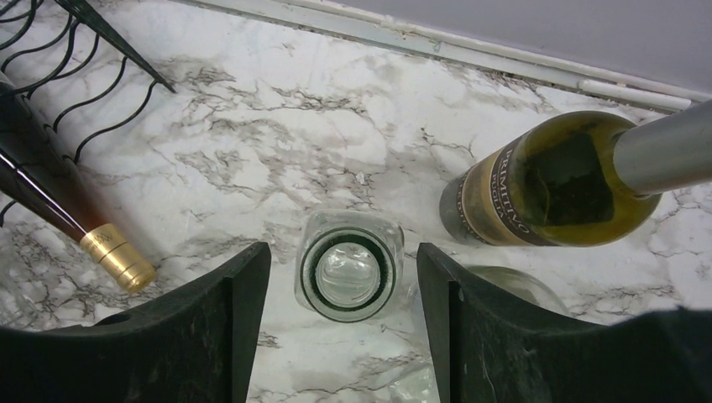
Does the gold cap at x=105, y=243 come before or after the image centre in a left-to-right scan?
before
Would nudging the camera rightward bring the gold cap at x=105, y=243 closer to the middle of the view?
no
